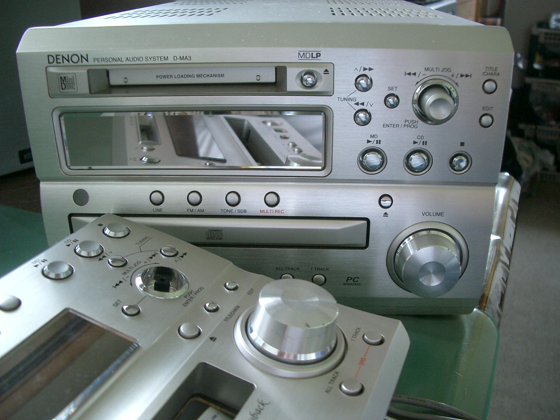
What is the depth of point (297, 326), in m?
0.182
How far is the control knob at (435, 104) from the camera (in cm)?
23.4
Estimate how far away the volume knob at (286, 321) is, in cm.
18.9
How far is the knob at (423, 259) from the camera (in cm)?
25.4
